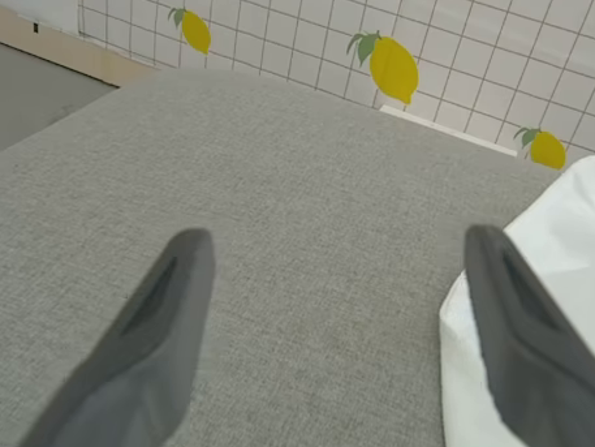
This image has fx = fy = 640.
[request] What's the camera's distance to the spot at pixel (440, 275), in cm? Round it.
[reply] Around 31 cm.
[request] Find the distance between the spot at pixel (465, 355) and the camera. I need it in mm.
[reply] That's 259 mm.
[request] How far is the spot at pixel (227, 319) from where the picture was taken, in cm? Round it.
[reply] 26 cm.
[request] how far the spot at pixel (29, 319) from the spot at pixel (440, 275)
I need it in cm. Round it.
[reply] That's roughly 18 cm.
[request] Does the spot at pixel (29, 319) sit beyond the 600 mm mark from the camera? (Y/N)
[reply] N
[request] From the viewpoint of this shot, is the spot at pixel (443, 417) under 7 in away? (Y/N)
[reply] N
